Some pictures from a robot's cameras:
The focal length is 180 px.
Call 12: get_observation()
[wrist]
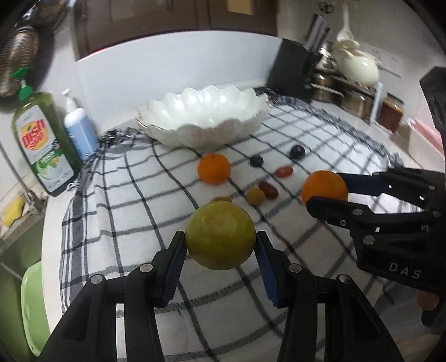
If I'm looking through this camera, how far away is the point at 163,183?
around 260 mm
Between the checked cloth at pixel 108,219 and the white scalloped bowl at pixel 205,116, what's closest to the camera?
the checked cloth
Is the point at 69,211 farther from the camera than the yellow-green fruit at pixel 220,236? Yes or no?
yes
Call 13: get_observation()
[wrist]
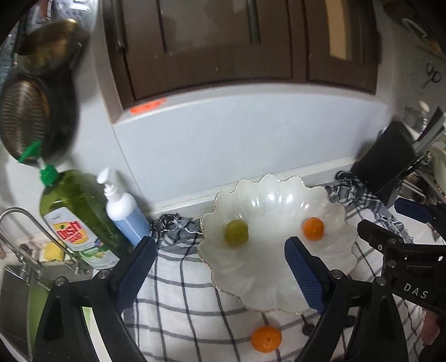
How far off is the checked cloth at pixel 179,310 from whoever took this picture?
around 236 mm
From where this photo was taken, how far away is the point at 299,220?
around 346 mm
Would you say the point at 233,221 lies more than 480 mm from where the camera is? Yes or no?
no
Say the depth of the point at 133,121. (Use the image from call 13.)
around 250 mm
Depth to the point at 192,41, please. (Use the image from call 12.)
around 371 mm
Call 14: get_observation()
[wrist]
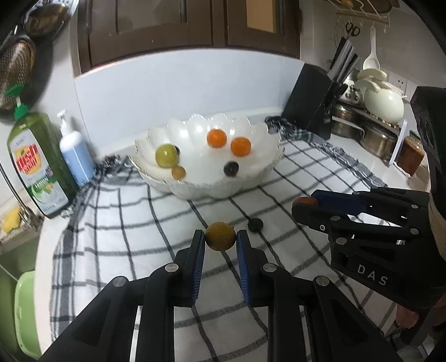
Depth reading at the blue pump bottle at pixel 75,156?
around 261 mm
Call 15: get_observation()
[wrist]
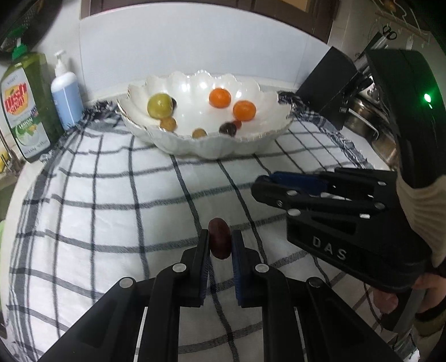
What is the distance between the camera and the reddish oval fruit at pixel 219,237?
around 117 mm
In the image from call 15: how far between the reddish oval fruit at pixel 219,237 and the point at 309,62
around 611 mm
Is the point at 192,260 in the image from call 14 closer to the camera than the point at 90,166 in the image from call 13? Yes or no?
yes
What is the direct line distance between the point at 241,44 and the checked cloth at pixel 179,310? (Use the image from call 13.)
around 510 mm
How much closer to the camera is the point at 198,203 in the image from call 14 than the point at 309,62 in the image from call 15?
149 mm
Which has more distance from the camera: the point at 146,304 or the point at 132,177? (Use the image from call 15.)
the point at 132,177
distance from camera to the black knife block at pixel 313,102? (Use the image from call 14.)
around 422 mm
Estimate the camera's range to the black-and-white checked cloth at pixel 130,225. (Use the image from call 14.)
around 246 mm
